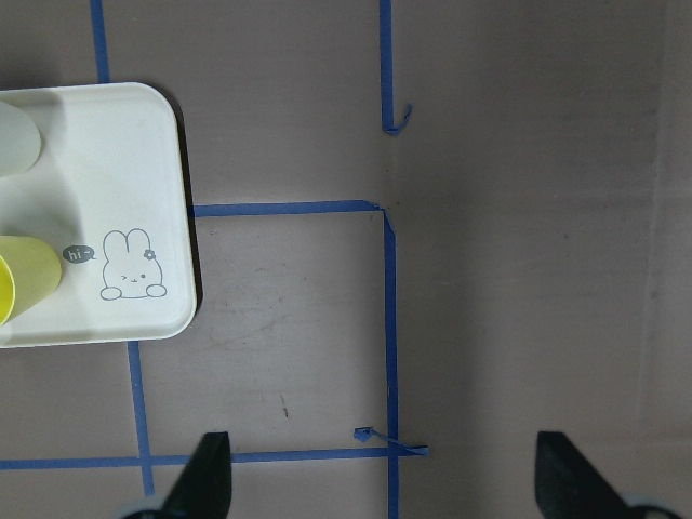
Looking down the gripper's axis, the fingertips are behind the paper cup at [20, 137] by 10 inches.
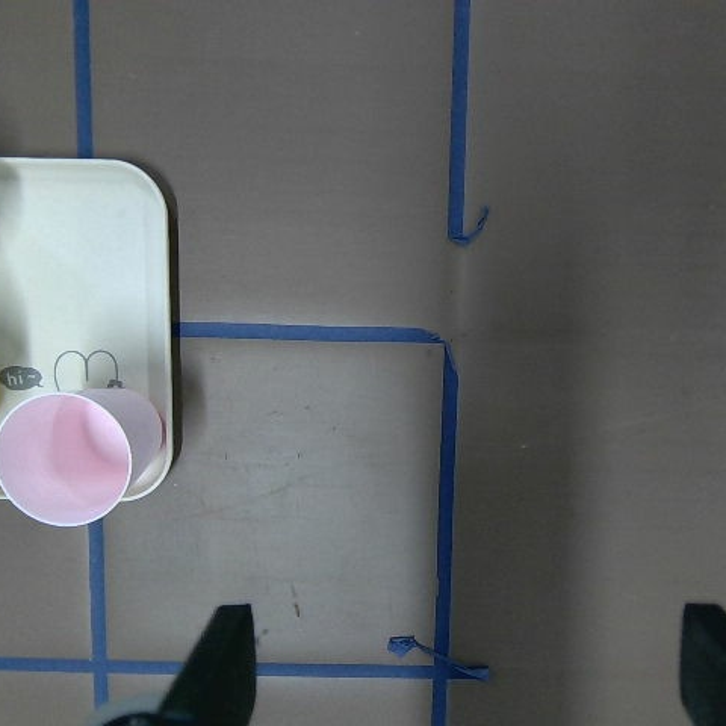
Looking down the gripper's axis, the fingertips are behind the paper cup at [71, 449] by 11 inches.
